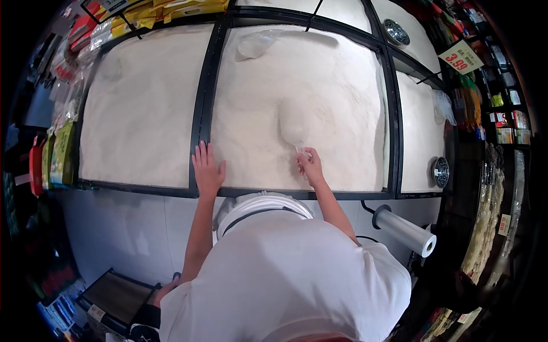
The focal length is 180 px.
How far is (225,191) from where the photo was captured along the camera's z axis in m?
0.58

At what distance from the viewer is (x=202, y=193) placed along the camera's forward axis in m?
0.51

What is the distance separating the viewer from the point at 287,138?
598mm

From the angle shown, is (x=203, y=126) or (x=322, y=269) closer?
(x=322, y=269)

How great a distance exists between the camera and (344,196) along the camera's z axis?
2.012ft

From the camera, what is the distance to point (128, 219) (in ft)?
5.02

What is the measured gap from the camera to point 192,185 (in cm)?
55.9

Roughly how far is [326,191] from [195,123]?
48.6 centimetres

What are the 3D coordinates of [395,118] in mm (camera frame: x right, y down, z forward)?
(569, -276, 638)

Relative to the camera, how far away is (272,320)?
0.462 feet

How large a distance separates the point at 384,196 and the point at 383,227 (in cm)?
13.7

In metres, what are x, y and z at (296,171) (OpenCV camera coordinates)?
(0.089, -0.023, 0.662)

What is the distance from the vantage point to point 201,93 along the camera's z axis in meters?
0.54

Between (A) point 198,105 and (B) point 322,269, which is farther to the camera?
(A) point 198,105

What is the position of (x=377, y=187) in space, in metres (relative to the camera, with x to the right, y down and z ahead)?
(0.498, 0.047, 0.730)

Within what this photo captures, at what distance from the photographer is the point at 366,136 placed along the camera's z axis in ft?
2.33

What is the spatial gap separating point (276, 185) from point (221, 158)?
0.22 meters

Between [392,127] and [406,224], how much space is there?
0.43 m

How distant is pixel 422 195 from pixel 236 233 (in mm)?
973

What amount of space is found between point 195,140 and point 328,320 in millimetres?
588
